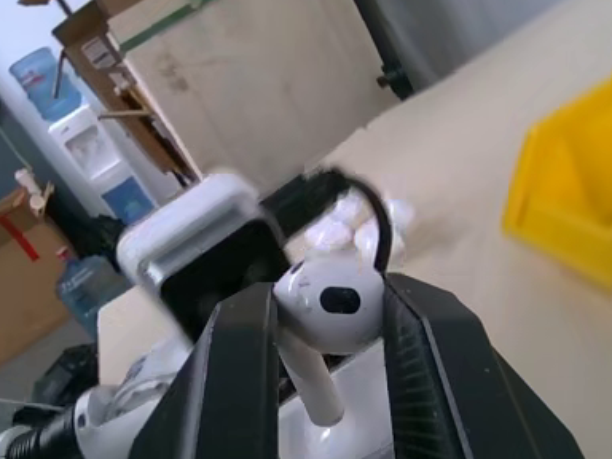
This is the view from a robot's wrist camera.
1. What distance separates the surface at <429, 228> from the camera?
around 495 mm
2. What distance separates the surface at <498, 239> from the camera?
around 430 mm
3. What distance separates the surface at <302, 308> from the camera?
around 99 mm
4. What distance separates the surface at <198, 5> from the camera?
around 988 mm
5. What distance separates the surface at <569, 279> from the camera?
around 356 mm
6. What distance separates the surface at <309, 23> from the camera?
around 1050 mm
